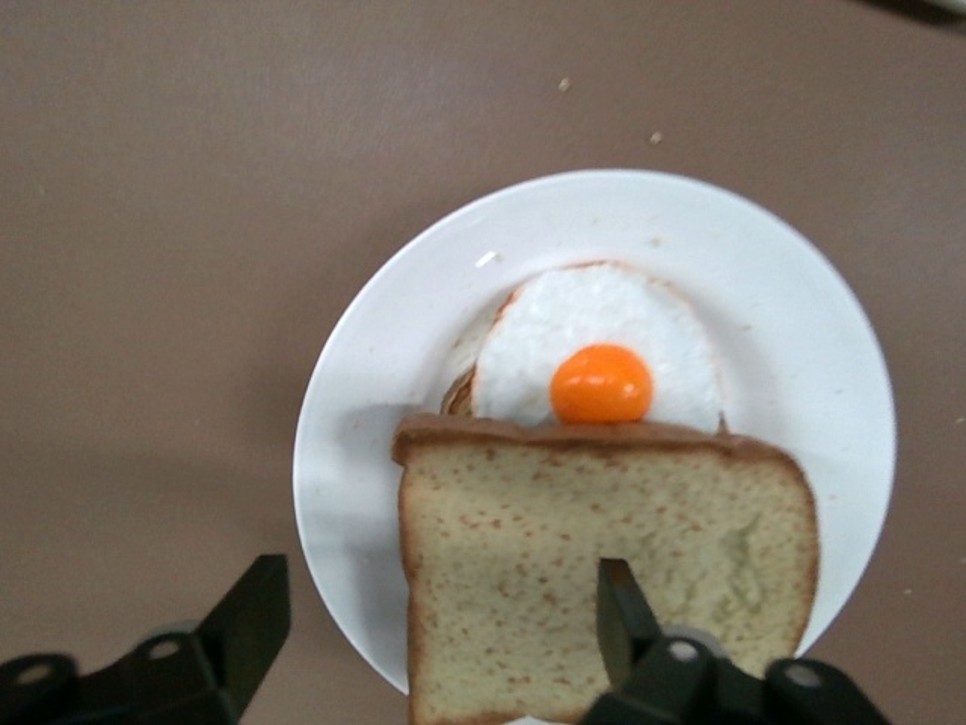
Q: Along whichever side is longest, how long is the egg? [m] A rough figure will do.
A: 0.08 m
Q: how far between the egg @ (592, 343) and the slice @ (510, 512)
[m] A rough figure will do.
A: 0.07 m
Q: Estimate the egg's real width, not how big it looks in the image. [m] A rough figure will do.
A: 0.06 m
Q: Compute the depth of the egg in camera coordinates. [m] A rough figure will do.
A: 0.21 m
